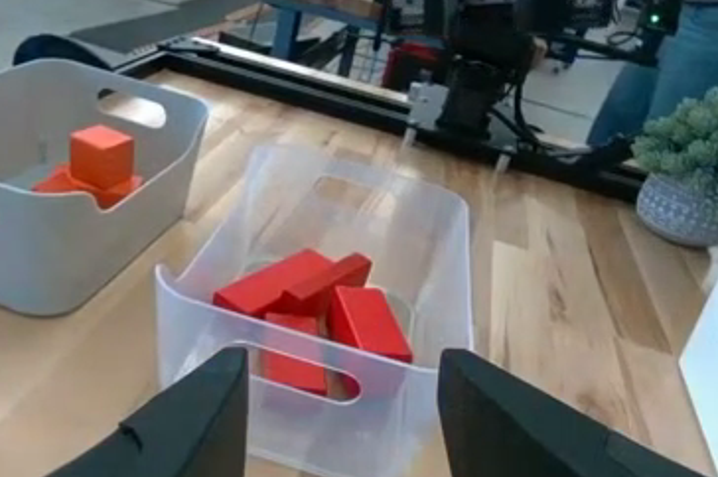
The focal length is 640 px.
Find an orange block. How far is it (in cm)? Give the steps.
Pixel: (101, 146)
Edges: (71, 156), (133, 156)
Apparent size = 133 − 71 = 62 px
Actual size ≈ 3.9 cm
Distance = focal length × actual size / apparent size = 640 × 3.9 / 62 = 40.3 cm
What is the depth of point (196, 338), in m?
0.277
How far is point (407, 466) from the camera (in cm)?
31.6
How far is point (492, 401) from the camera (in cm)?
8.6
